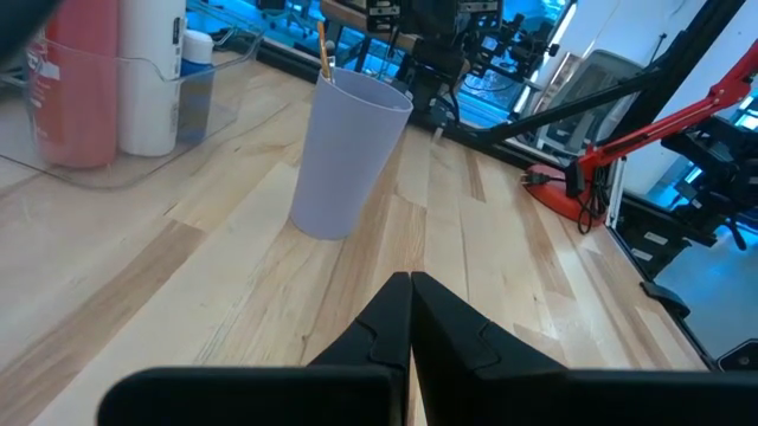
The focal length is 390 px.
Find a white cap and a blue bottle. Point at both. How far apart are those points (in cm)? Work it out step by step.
White cap: at (198, 42), depth: about 33.7 cm
Blue bottle: at (196, 96), depth: about 35.0 cm
Gap in the image plane: about 4.5 cm
Depth gap = 35.0 - 33.7 = 1.3 cm
Distance = sqrt(gap in the image plane^2 + depth gap^2) = sqrt(4.5^2 + 1.3^2) = 4.7 cm
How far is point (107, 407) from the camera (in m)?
0.035
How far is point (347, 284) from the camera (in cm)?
30.5
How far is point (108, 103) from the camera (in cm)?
28.3
